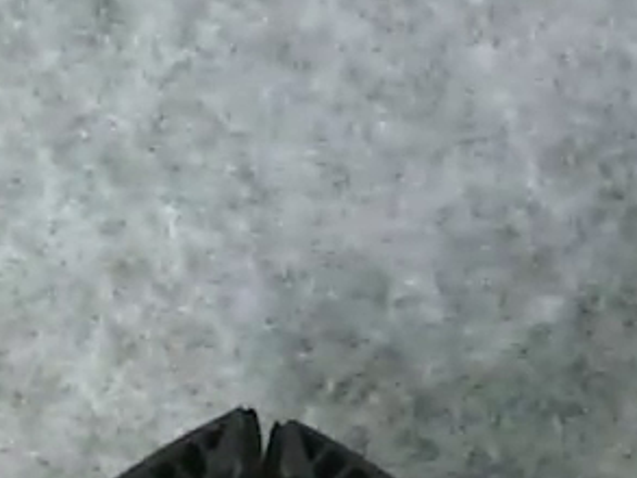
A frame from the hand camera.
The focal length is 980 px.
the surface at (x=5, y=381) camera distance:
14 cm
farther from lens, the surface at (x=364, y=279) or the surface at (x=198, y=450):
the surface at (x=364, y=279)
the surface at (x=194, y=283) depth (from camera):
14 cm
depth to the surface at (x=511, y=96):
14 cm
